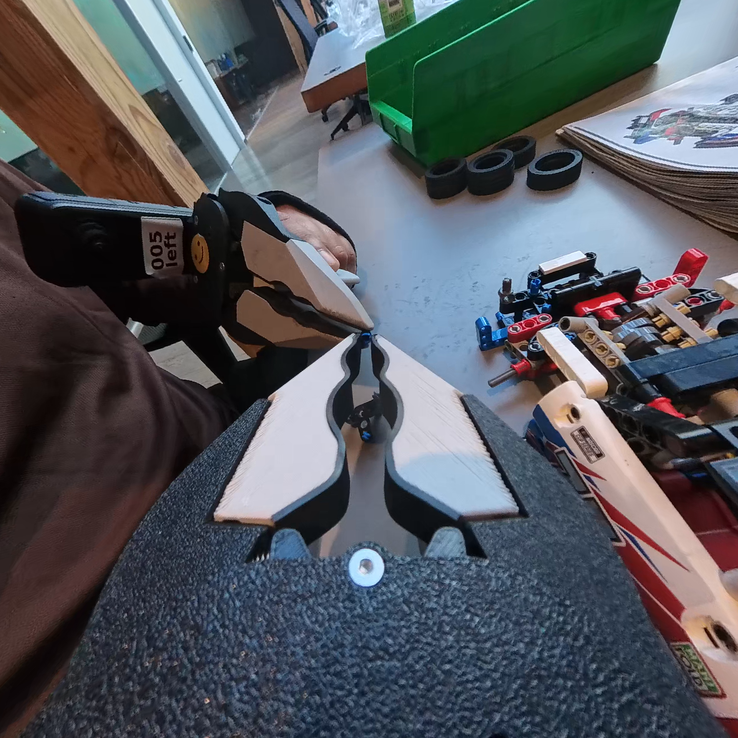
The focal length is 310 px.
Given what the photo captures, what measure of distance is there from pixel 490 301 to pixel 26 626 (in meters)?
0.327

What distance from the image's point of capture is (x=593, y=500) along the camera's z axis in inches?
4.19

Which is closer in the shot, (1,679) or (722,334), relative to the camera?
(722,334)

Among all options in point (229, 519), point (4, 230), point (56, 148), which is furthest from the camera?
point (56, 148)

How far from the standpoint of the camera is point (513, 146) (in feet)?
1.067

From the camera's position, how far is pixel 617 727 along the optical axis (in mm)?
37

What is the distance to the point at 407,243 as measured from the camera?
1.002 feet

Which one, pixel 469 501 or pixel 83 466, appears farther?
pixel 83 466

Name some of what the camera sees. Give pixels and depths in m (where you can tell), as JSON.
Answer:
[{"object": "green bin", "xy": [499, 68], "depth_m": 0.306}, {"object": "booklet", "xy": [678, 132], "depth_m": 0.236}, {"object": "partly built car", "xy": [623, 359]}, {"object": "small blue pin", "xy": [365, 338]}, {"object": "pale table", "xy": [419, 255], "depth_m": 0.286}]

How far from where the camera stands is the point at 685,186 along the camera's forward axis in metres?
0.205

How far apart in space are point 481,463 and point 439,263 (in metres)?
0.230

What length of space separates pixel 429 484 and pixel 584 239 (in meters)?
0.247

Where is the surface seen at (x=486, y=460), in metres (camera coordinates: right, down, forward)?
(0.029, 0.022, 0.076)

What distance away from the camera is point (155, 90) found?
331.5 centimetres

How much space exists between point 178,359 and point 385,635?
184.5cm

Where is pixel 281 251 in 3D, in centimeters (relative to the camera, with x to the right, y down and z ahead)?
(-4.7, -6.2, 16.4)

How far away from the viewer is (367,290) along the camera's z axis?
11.17 inches

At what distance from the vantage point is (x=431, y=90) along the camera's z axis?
0.306 m
